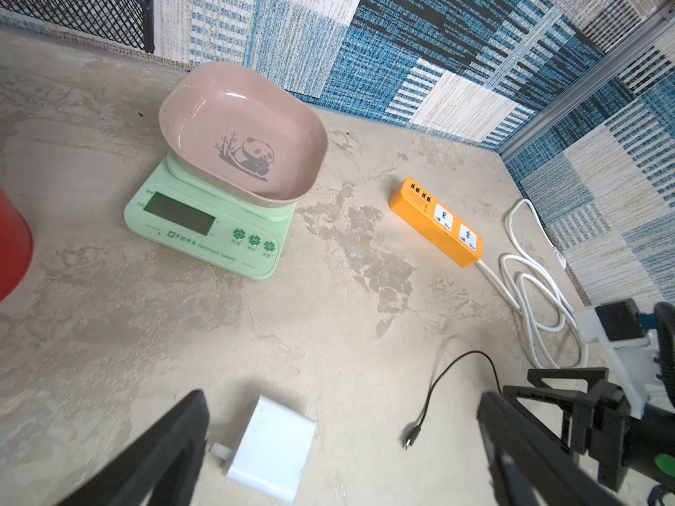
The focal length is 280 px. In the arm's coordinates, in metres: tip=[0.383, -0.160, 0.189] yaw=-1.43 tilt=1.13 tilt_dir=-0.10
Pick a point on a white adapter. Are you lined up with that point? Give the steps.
White adapter: pixel (271, 447)
Where the gripper would land, going straight down: (254, 430)
Offset right in the picture ~ 0.014 m
Offset up in the picture ~ -0.010 m
Picture right, in the arm's axes = (cos(yaw), sin(yaw)) = (cos(-1.43), sin(-1.43)) = (0.140, -0.990)
Picture up, in the arm's axes = (-sin(yaw), cos(yaw)) = (0.990, 0.140)
Move = offset right * picture right + offset up * picture up = 0.014 * (0.140, -0.990) + (-0.010) * (0.990, 0.140) = (-0.008, -0.015) m
Target = tip + move = (0.383, -0.160) + (-0.008, -0.015) = (0.375, -0.175) m
Distance to move = sqrt((-0.008)**2 + (-0.015)**2) = 0.017 m
Lined up (within 0.02 m)? 0.017 < 0.02, so yes
